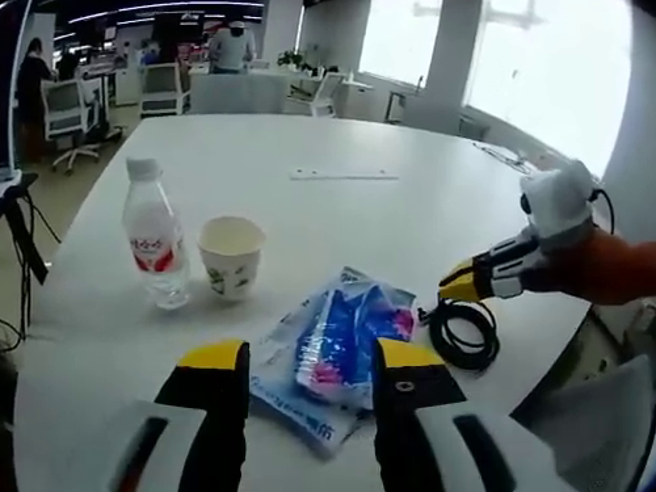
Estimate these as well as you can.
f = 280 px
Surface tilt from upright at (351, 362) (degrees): 77 degrees
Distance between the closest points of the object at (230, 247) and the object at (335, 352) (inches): 3 inches
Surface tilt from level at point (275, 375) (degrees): 7 degrees
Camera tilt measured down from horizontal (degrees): 38 degrees
